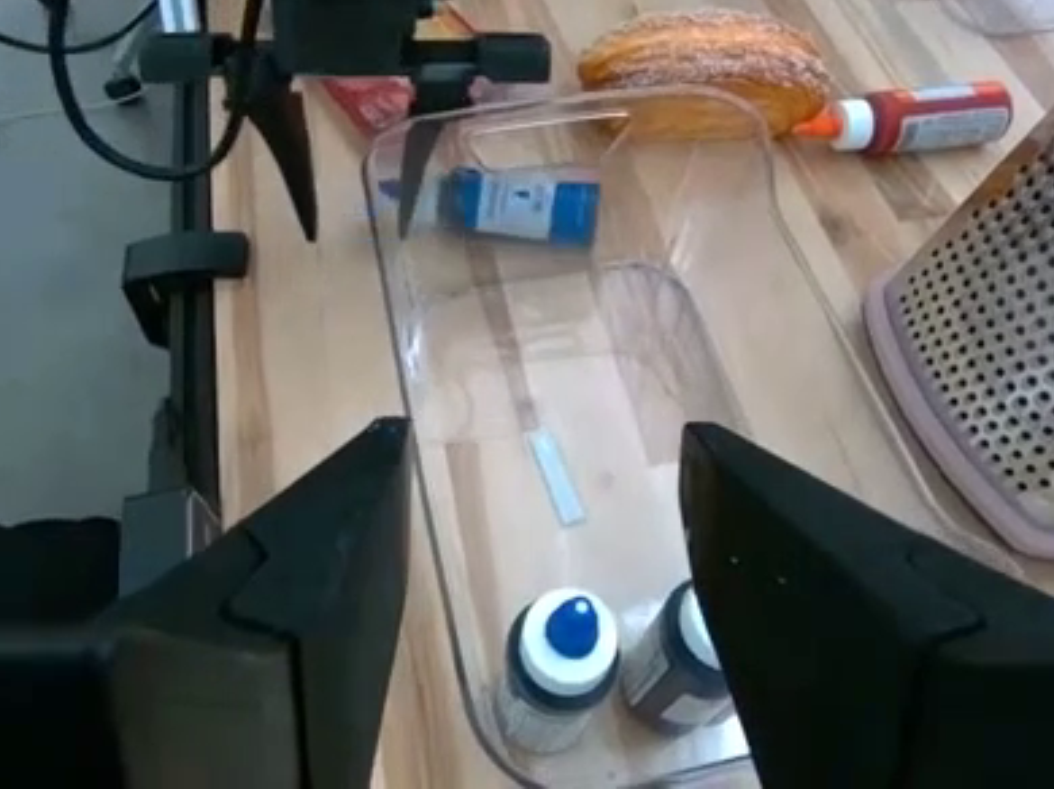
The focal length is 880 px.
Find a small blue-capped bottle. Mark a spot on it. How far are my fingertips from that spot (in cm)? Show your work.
Where the fingertips would meet: at (550, 456), depth ≈ 10.9 cm
Small blue-capped bottle: at (563, 641), depth ≈ 24.9 cm
Forward = object depth - fingertip depth = 24.9 - 10.9 = 14.0 cm
Right of the fingertips ≈ 1.8 cm
Down from the fingertips ≈ 7.7 cm
Distance = √(forward² + right² + down²) = √(14.0² + 1.8² + 7.7²) = 16.1 cm
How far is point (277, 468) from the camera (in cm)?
38.3
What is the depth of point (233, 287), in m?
0.442
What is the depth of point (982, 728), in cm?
5.3
